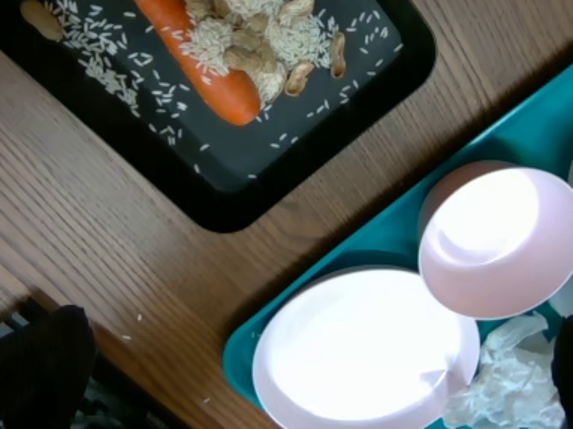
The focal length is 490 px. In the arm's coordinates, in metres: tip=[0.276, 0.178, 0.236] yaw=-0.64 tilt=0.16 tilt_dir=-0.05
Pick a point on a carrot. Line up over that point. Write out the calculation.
Carrot: pixel (231, 97)
Going straight down, the gripper lands at: (275, 83)
Error right in the picture ~ -0.027 m
Error up in the picture ~ -0.004 m
Picture right, in the arm's axes = (cos(yaw), sin(yaw)) = (cos(-0.64), sin(-0.64)) = (0.802, -0.597)
Picture up, in the arm's axes = (-sin(yaw), cos(yaw)) = (0.597, 0.802)
Move = error right * picture right + error up * picture up = -0.027 * (0.802, -0.597) + (-0.004) * (0.597, 0.802) = (-0.024, 0.013) m
Target = tip + move = (0.276, 0.178) + (-0.024, 0.013) = (0.252, 0.191) m
Length of the move = sqrt((-0.024)**2 + 0.013**2) = 0.027 m
Already lined up (within 0.02 m)? 0.027 >= 0.02, so no
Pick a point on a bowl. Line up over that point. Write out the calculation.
Bowl: pixel (500, 214)
Going straight down, the gripper lands at: (275, 83)
Error right in the picture ~ 0.168 m
Error up in the picture ~ -0.104 m
Picture right, in the arm's axes = (cos(yaw), sin(yaw)) = (cos(-0.64), sin(-0.64)) = (0.802, -0.597)
Picture up, in the arm's axes = (-sin(yaw), cos(yaw)) = (0.597, 0.802)
Move = error right * picture right + error up * picture up = 0.168 * (0.802, -0.597) + (-0.104) * (0.597, 0.802) = (0.073, -0.184) m
Target = tip + move = (0.276, 0.178) + (0.073, -0.184) = (0.349, -0.006) m
Length of the move = sqrt(0.073**2 + (-0.184)**2) = 0.198 m
Already lined up (within 0.02 m)? 0.198 >= 0.02, so no
